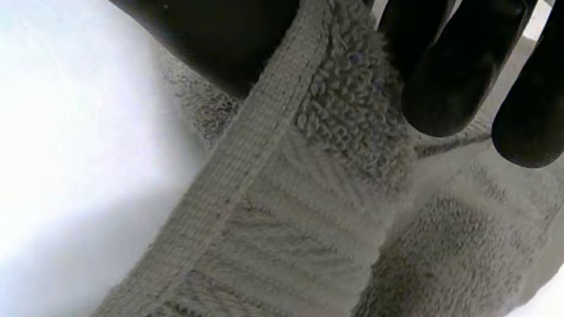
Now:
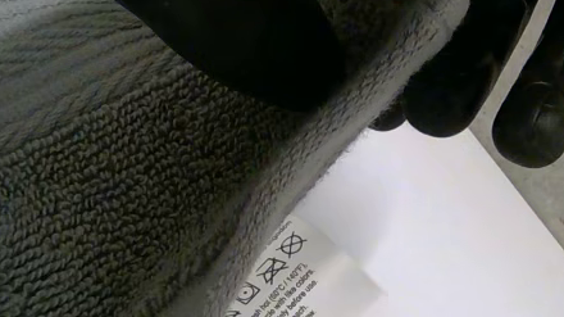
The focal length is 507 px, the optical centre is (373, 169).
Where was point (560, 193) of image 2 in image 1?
out of view
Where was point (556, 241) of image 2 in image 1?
out of view
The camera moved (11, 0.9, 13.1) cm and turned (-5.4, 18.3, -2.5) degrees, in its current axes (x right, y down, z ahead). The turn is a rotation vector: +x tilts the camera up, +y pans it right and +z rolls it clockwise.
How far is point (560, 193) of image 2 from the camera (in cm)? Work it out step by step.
In image 1: out of view, so can't triangulate
Estimated depth ~ 52.4 cm
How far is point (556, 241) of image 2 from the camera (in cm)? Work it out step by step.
In image 1: out of view, so can't triangulate
Estimated depth ~ 53.4 cm
